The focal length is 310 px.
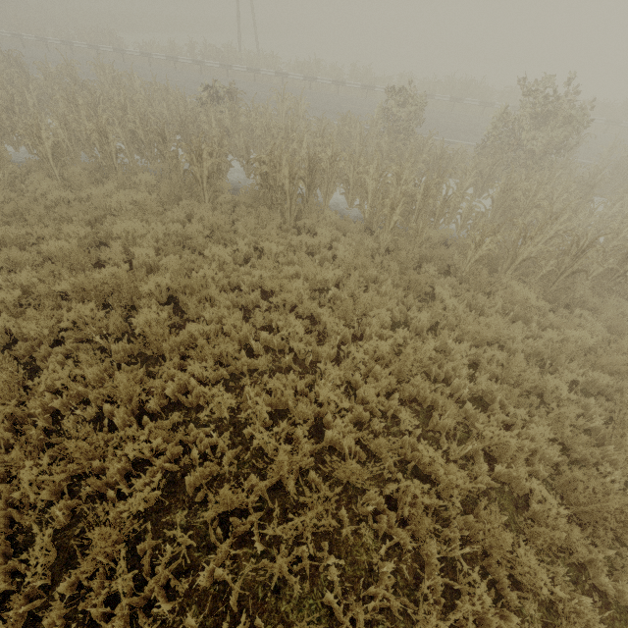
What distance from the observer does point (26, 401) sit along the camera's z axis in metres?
4.23

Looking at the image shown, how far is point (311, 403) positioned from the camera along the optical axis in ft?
16.4

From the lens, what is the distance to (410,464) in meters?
4.27

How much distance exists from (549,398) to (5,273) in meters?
10.5

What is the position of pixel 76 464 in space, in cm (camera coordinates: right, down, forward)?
(-298, 189, 393)

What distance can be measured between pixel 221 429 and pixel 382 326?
361 cm

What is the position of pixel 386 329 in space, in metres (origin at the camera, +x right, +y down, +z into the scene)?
(1.49, 0.31, 6.50)

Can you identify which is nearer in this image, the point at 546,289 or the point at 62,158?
the point at 546,289

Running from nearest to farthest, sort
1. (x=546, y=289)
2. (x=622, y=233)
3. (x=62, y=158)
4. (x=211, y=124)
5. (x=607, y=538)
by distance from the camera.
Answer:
(x=607, y=538)
(x=546, y=289)
(x=622, y=233)
(x=62, y=158)
(x=211, y=124)

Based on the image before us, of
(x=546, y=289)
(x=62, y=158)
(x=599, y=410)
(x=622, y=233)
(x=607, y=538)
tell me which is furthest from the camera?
(x=62, y=158)

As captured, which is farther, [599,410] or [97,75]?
[97,75]

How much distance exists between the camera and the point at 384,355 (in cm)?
590

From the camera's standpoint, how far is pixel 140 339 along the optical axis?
515 cm

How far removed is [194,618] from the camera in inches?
128

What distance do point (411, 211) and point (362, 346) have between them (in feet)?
17.3

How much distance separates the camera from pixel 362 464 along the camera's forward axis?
4527mm

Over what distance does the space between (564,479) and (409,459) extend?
1.99m

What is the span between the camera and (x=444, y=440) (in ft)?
15.5

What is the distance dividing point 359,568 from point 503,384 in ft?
11.7

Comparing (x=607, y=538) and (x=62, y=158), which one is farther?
(x=62, y=158)

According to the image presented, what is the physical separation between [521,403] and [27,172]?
14.6 meters

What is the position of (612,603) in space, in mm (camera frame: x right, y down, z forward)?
(3490, 3387, 3668)
